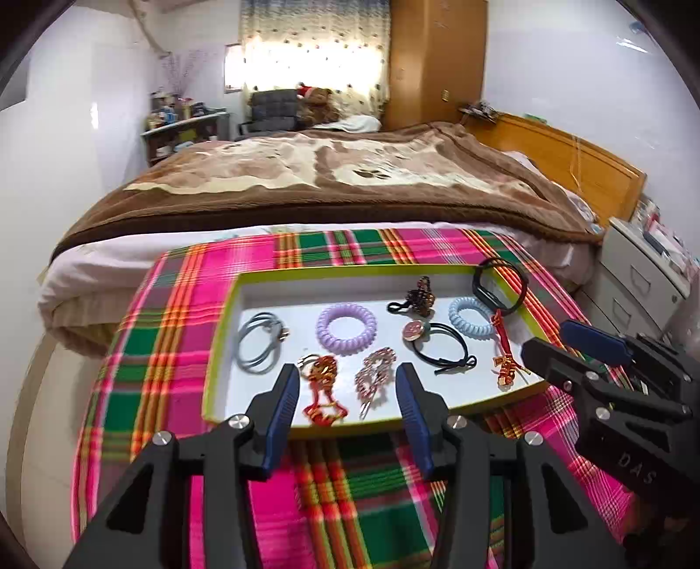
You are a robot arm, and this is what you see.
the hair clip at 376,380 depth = 19.7cm
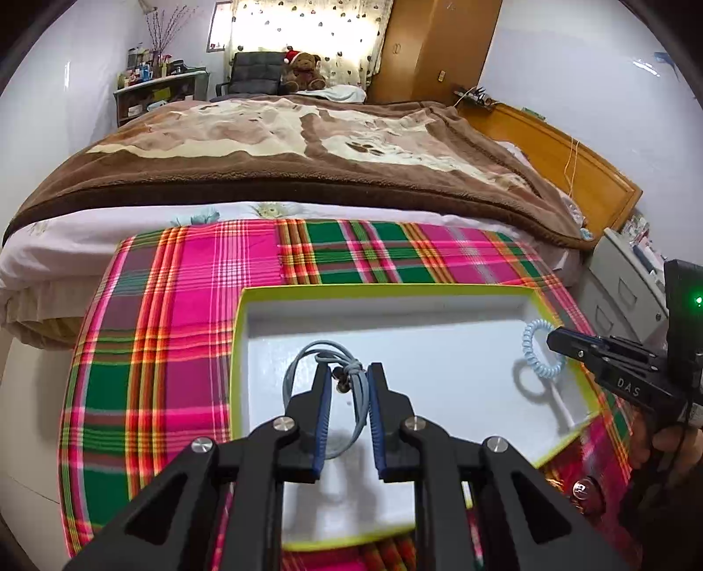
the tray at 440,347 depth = 20.2cm
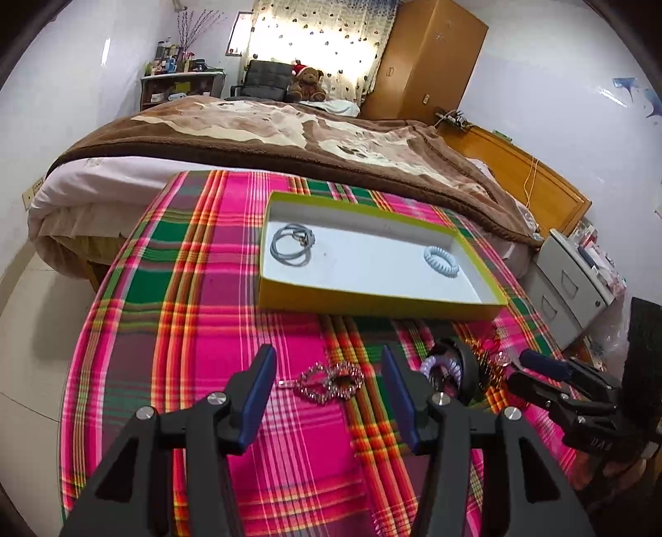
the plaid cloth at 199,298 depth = 18.5cm
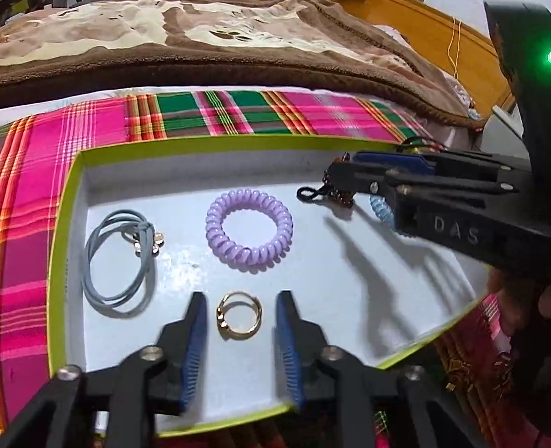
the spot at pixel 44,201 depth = 13.7cm
